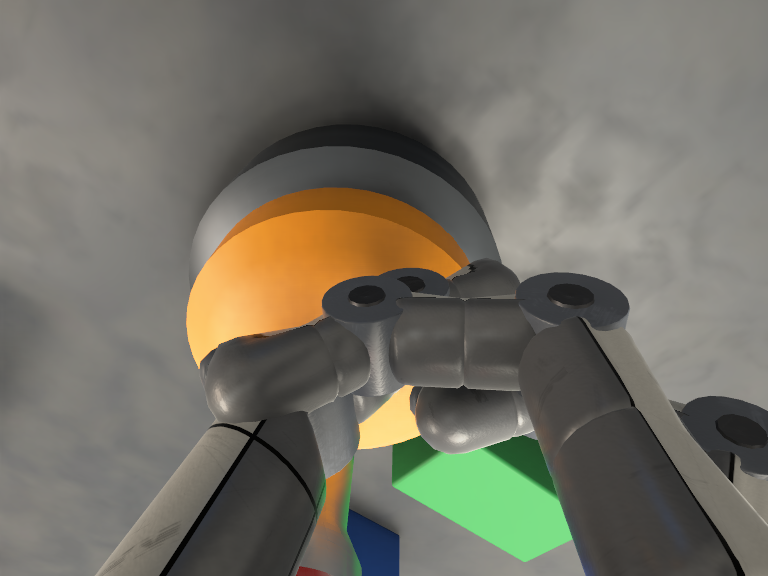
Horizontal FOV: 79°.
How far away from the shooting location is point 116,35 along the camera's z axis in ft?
0.523

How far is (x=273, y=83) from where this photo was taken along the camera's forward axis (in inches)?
6.53

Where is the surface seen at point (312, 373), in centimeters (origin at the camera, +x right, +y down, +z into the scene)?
(-1.1, 1.3, 7.2)

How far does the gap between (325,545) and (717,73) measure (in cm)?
19.0

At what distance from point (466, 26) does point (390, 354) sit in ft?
0.418

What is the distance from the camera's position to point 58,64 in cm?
16.5

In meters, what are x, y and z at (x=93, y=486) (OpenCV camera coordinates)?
(-0.185, 0.126, 0.296)

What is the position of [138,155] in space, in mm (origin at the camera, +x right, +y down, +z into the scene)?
(-96, -52, 181)

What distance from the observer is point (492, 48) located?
0.158 m

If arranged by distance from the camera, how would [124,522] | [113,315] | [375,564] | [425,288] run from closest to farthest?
[425,288], [113,315], [375,564], [124,522]

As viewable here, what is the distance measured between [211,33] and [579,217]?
0.502 feet

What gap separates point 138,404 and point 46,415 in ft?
0.186

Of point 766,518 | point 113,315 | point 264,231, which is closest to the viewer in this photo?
point 766,518

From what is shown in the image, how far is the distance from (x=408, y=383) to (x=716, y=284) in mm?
188

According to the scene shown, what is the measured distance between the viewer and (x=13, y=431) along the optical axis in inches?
10.65

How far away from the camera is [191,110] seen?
6.76 inches

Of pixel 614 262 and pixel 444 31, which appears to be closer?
pixel 444 31

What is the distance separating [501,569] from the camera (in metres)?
0.333

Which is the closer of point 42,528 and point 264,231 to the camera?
point 264,231

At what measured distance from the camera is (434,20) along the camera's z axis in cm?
15.4

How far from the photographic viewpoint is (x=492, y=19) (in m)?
0.153

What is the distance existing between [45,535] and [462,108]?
393 mm

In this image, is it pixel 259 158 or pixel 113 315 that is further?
pixel 113 315
